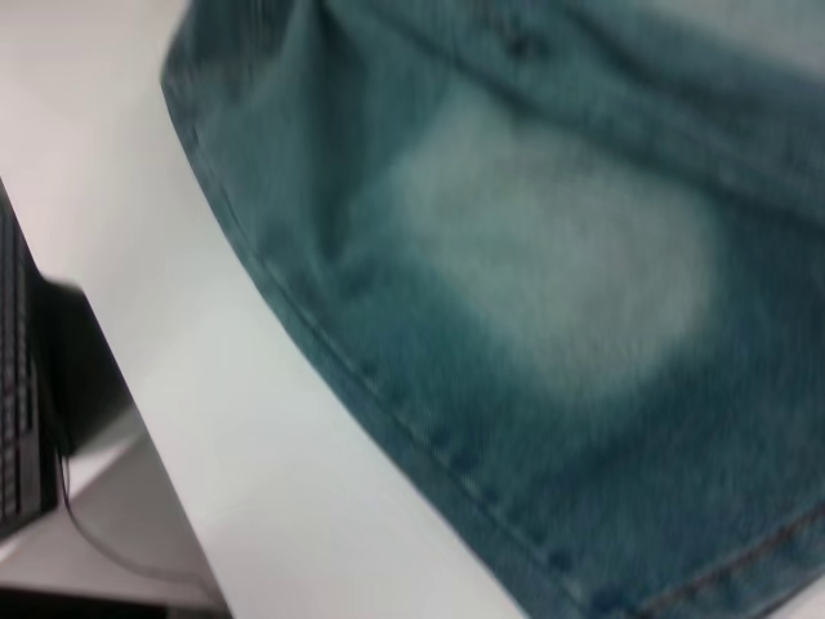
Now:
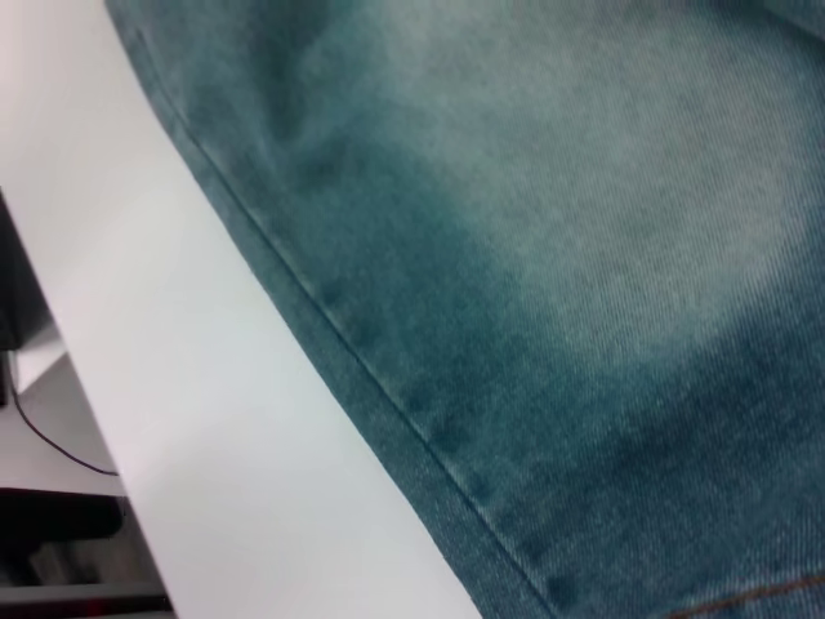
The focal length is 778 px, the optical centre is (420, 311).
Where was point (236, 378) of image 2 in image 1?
[290, 442]
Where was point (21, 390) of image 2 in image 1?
[72, 492]
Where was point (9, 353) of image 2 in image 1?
[63, 458]
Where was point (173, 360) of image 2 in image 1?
[239, 431]
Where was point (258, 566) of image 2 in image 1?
[309, 587]
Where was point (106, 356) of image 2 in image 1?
[183, 432]
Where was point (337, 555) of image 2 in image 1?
[371, 572]
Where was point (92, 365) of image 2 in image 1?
[171, 440]
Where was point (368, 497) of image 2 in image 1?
[395, 525]
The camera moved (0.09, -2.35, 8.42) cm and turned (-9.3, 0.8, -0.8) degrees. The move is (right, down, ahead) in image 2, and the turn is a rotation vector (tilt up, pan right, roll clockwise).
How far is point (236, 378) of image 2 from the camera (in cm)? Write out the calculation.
Same point in image 1: (290, 442)
Lens distortion: small
Corrected for the turn = (290, 442) rotated by (9.3, -0.8, 0.8) degrees = (280, 313)
Parallax in y = 313 - 378 = -65 px
Pixels from centre = 313 - 311 = 2 px
Depth = (focal length · move down - pixels from centre · move ahead) / parallax = (778 · (-2.35) - 2 · 8.42) / (-65) = (-1828.3 - 16.84) / (-65) = -1845.14 / (-65) = 28.4 cm
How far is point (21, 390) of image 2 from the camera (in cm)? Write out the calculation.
Same point in image 1: (72, 492)
Lens distortion: small
Corrected for the turn = (72, 492) rotated by (9.3, -0.8, 0.8) degrees = (66, 359)
Parallax in x = 66 - 21 = 45 px
Pixels from centre = 66 - 420 = -354 px
Depth = (focal length · move right - pixels from centre · move ahead) / parallax = (778 · 0.09 - (-354) · 8.42) / 45 = (70.02 - (-2980.68)) / 45 = 3050.7 / 45 = 67.8 cm
